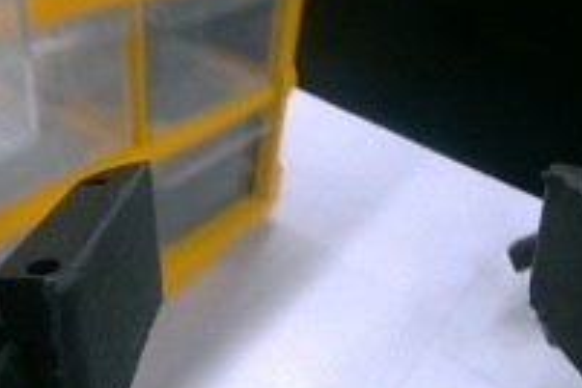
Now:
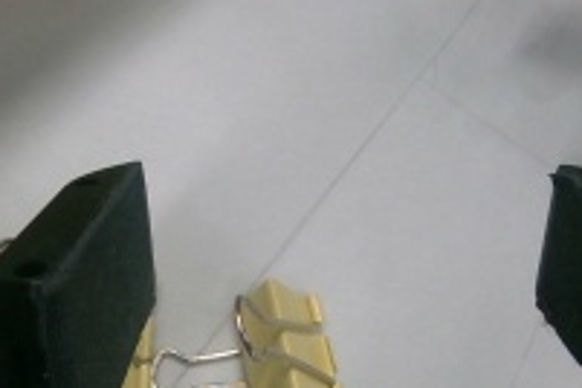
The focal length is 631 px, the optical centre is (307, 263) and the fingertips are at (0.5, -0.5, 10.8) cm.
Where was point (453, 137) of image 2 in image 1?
[453, 383]
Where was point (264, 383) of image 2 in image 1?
out of view
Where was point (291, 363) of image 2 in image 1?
out of view
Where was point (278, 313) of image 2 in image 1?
out of view
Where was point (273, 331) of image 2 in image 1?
out of view
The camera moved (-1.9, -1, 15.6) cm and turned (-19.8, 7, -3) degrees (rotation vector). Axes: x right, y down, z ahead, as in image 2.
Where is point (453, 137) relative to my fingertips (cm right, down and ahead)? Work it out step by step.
In image 1: (453, 383)
Lens distortion: small
Without the rotation = (453, 383) rotated by (19.8, -7, 3) degrees = (372, 168)
Parallax in x = 372 − 453 = -81 px
Pixels from centre = 372 − 307 = 65 px
Depth = (focal length × move right − pixels from centre × move ahead) ÷ parallax = (631 × (-1.9) − 65 × 15.6) ÷ (-81) = (-1198.9 − 1014) ÷ (-81) = -2212.9 ÷ (-81) = 27.3 cm
Right of the camera = (x − centre x) × depth ÷ focal length = (453 − 307) × 27.3 ÷ 631 = 6.3 cm
Down from the camera = (y − centre y) × depth ÷ focal length = (137 − 263) × 27.3 ÷ 631 = -5.5 cm
From the fingertips = (right, down, depth) − fingertips = (6.3, -5.5, 27.3) − (0.5, -0.5, 10.8) = (5.8, -5.0, 16.5) cm
Between the fingers? no
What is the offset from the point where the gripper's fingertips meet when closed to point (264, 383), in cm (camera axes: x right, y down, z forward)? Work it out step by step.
In image 1: out of view, so can't triangulate
Estimated depth ≈ 18.2 cm
Right of the camera = (x − centre x) × depth ÷ focal length = (264 − 307) × 18.2 ÷ 631 = -1.2 cm
Down from the camera = (y − centre y) × depth ÷ focal length = (383 − 263) × 18.2 ÷ 631 = 3.5 cm
From the fingertips = (right, down, depth) − fingertips = (-1.2, 3.5, 18.2) − (0.5, -0.5, 10.8) = (-1.7, 4.0, 7.4) cm
Between the fingers? no
